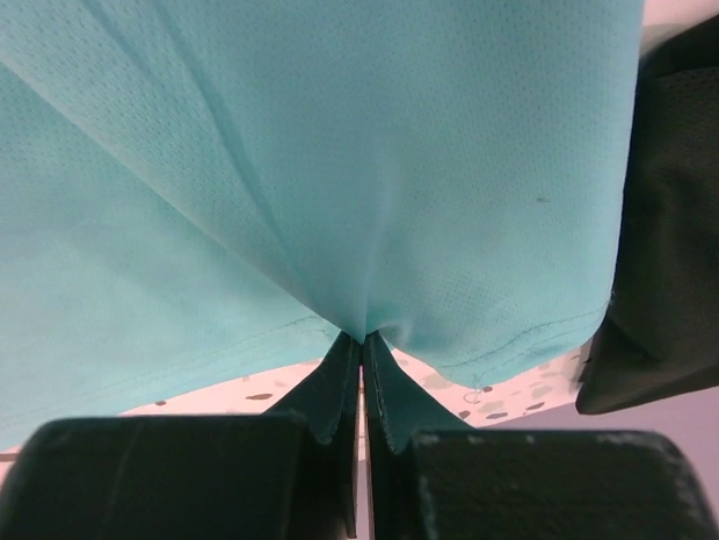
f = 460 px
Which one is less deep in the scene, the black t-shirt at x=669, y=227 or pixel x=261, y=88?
pixel x=261, y=88

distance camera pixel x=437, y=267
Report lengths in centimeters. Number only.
13.4

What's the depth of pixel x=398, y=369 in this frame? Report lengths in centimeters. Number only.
10.2

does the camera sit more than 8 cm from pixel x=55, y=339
yes

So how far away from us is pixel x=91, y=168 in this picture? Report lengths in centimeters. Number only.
10.3

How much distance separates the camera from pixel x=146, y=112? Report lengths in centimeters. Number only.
9.0

